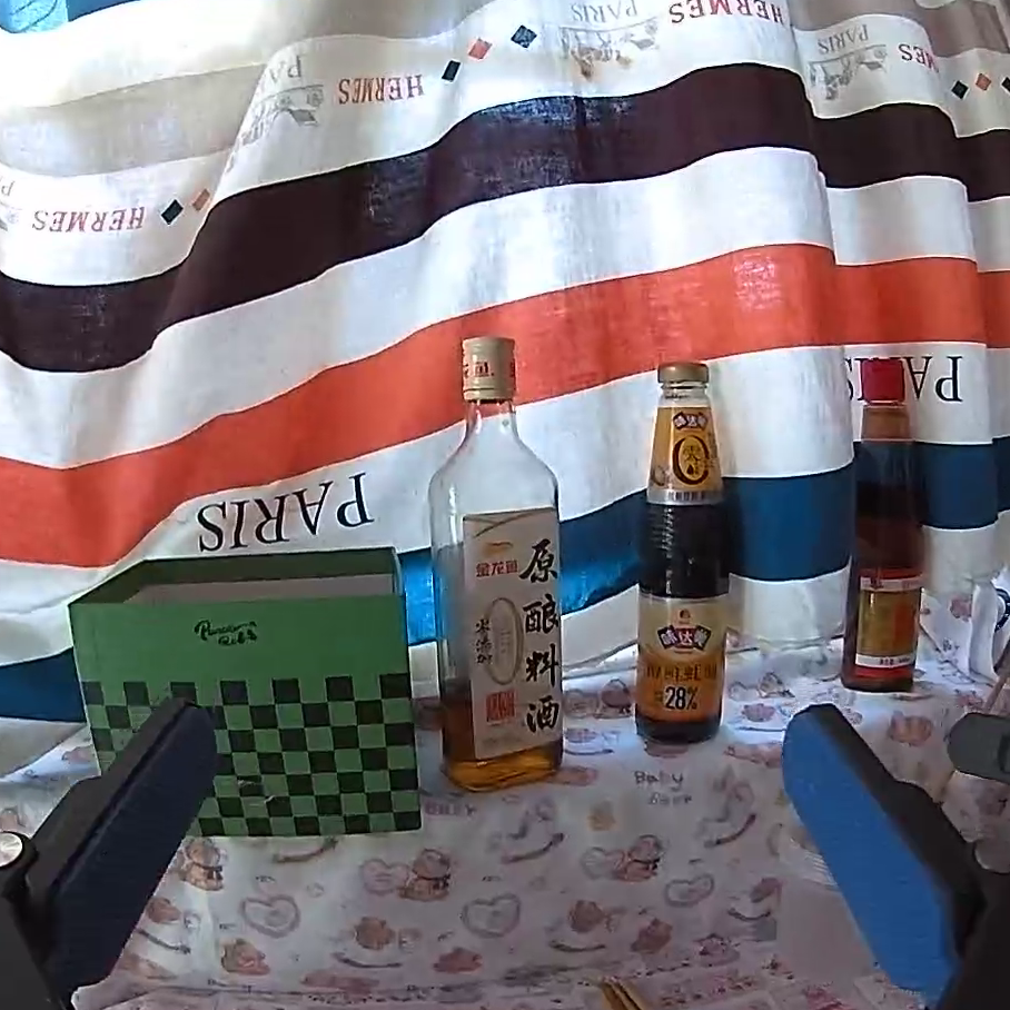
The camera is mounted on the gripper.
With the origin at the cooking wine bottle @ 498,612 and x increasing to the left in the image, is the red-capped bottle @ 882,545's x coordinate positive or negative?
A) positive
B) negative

B

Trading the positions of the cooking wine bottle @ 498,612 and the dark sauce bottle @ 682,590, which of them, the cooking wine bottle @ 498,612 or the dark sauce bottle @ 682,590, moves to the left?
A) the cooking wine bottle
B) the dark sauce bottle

B

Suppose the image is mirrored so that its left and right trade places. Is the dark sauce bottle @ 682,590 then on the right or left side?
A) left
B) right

A

